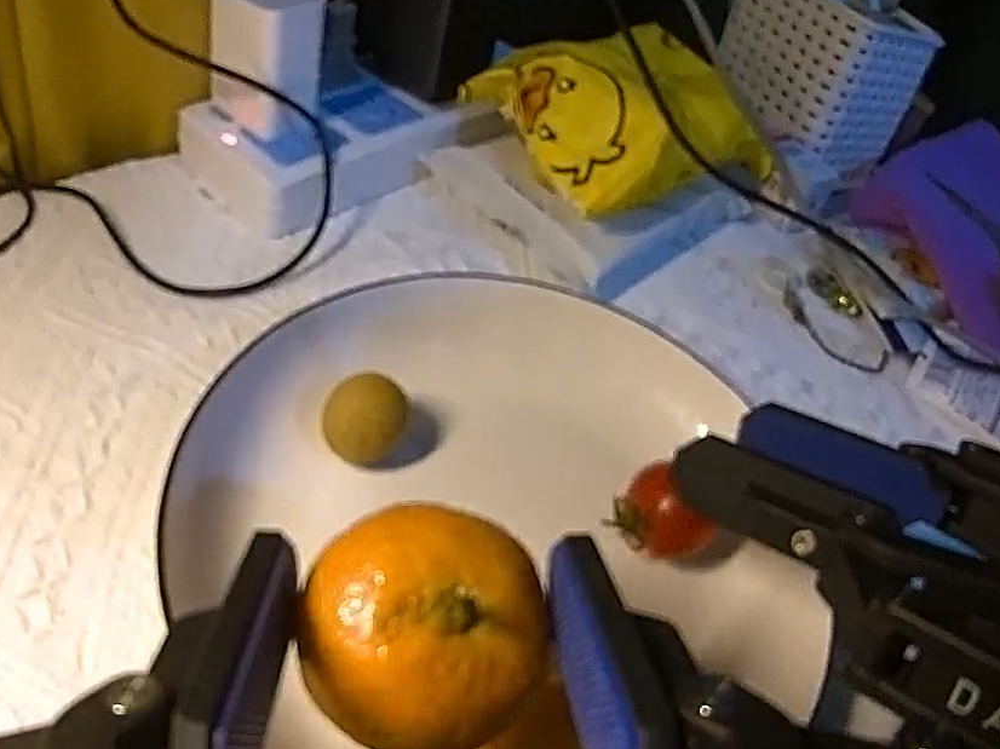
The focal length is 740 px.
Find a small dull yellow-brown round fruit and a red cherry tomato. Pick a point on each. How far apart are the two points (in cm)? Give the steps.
Small dull yellow-brown round fruit: pixel (363, 416), depth ≈ 19.7 cm
Red cherry tomato: pixel (660, 526), depth ≈ 19.0 cm
Offset across the image ≈ 8.5 cm
Depth offset = 19.7 - 19.0 = 0.7 cm
Straight-line distance = √(offset across the image² + depth offset²) = √(8.5² + 0.7²) = 8.5 cm
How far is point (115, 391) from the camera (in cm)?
21.9
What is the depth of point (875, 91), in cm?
33.1
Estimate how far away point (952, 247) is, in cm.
30.7
